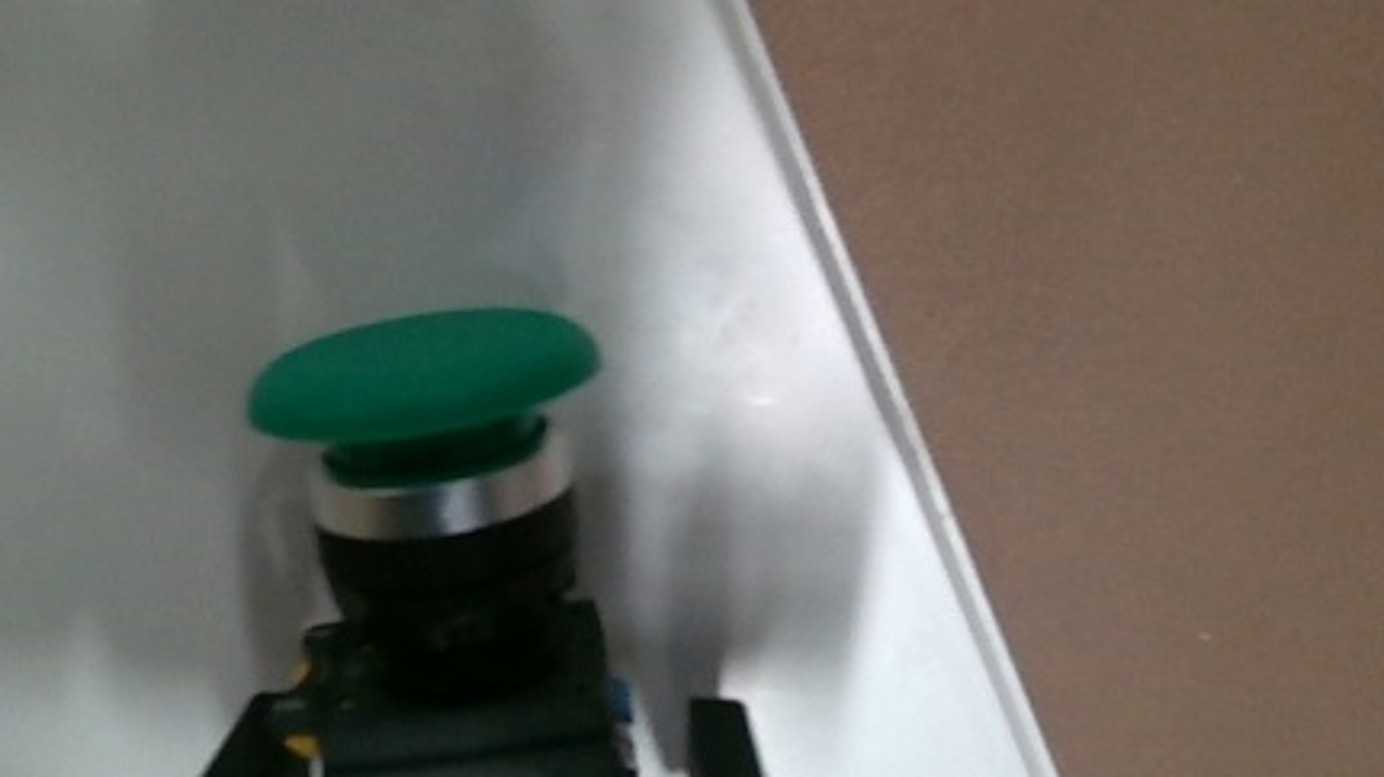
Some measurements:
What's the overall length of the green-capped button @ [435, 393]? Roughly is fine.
Roughly 0.04 m.
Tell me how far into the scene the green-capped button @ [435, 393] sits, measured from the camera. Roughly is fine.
Approximately 0.13 m.
